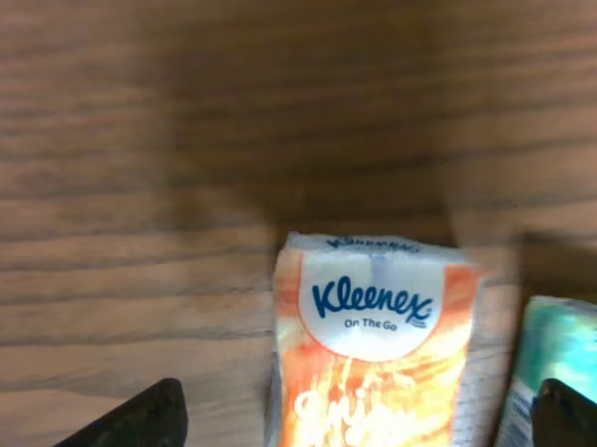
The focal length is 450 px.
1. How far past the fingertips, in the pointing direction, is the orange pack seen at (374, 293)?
about 0.021 m
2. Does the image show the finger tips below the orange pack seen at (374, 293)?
yes
